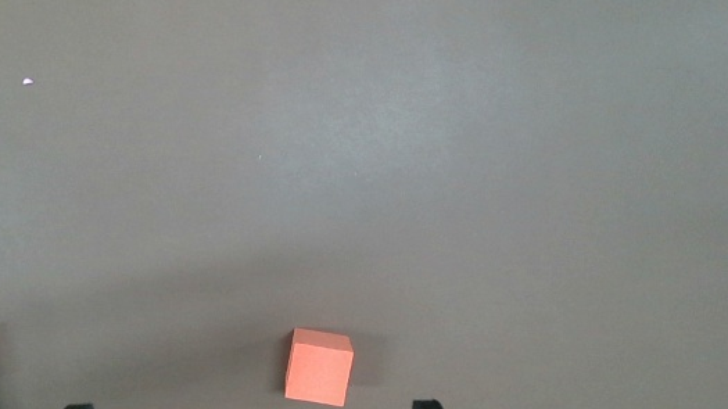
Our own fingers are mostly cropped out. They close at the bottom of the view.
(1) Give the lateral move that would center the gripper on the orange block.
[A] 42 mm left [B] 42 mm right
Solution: B
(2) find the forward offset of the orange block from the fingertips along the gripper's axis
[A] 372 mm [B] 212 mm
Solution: A
